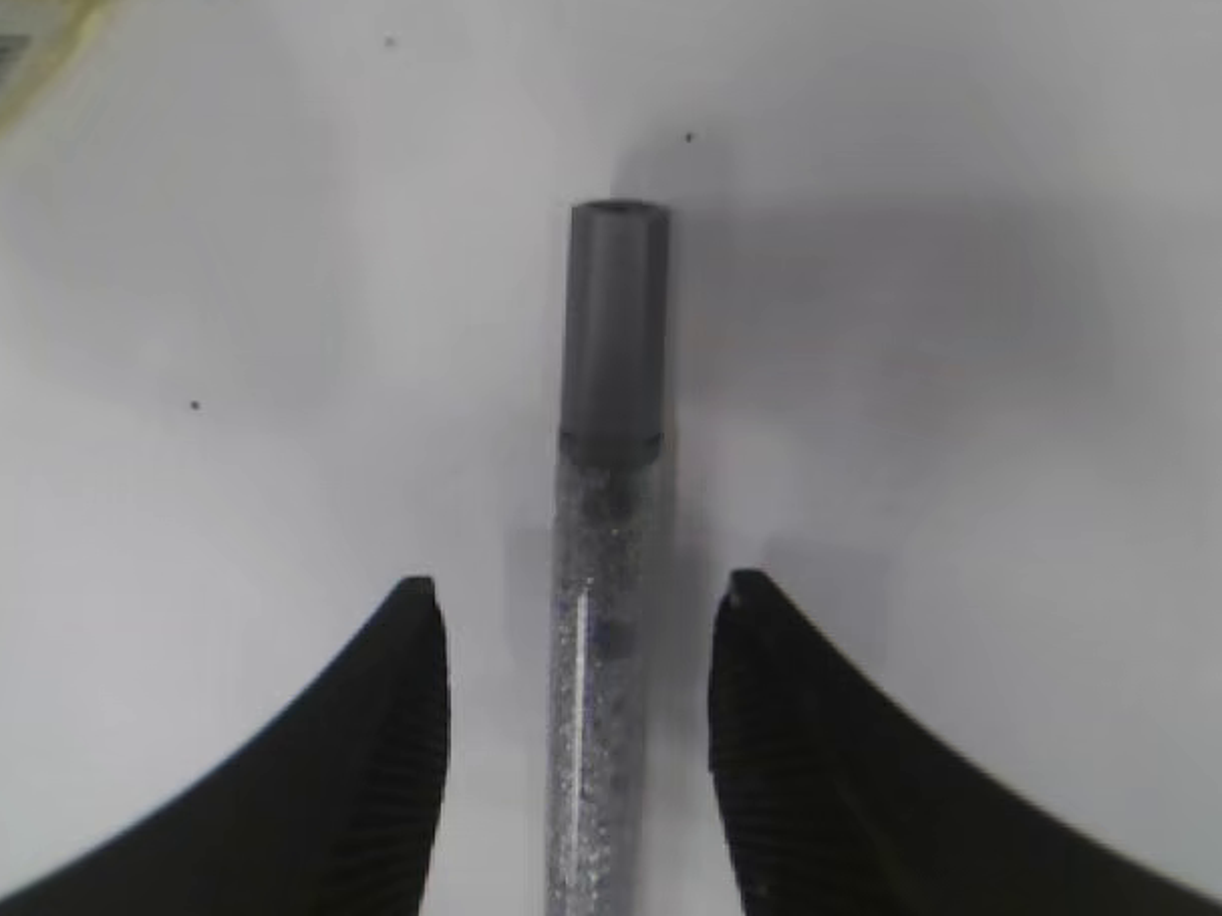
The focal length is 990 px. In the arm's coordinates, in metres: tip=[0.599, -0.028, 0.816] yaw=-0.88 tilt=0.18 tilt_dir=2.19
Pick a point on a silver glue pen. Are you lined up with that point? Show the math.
Silver glue pen: pixel (615, 317)
Going straight down, the gripper lands at: (582, 567)
Error right in the image ≈ 0.003 m
Error up in the image ≈ 0.033 m
Image right, in the arm's axes = (cos(yaw), sin(yaw)) = (cos(-0.88), sin(-0.88)) = (0.637, -0.771)
Image up, in the arm's axes = (-sin(yaw), cos(yaw)) = (0.771, 0.637)
Move = error right × image right + error up × image up = 0.003 × (0.637, -0.771) + 0.033 × (0.771, 0.637) = (0.027, 0.019) m
Target = tip + move = (0.599, -0.028) + (0.027, 0.019) = (0.626, -0.009) m
Length of the move = √(0.027² + 0.019²) = 0.033 m
Lined up (within 0.02 m)? 0.033 ≥ 0.02, so no
